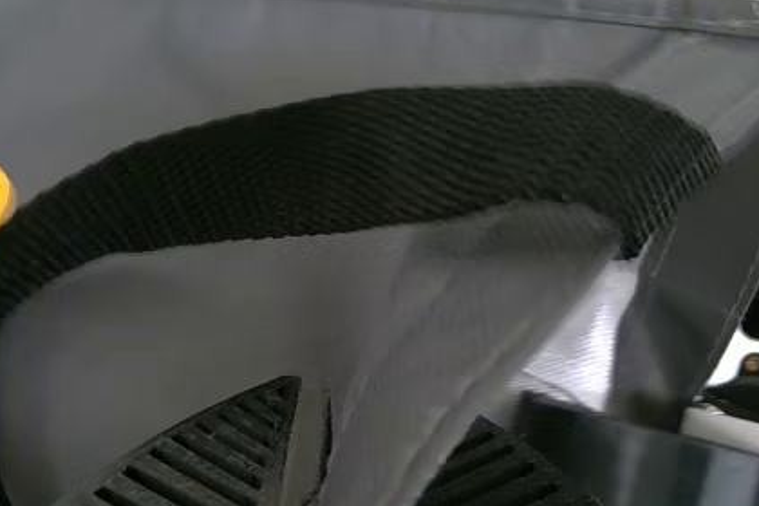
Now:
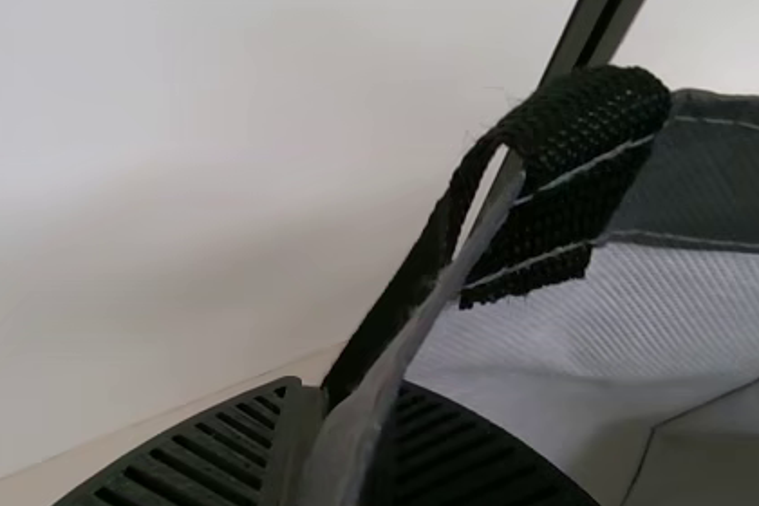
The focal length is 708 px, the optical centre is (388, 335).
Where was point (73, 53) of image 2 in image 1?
out of view
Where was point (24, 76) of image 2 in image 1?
out of view
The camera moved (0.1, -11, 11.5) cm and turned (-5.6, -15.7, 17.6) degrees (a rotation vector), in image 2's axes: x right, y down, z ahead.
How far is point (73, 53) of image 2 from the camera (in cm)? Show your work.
Match in image 1: out of view, so can't triangulate
Estimated depth ≈ 17.8 cm
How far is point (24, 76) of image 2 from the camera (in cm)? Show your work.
Match in image 1: out of view, so can't triangulate
Estimated depth ≈ 17.6 cm
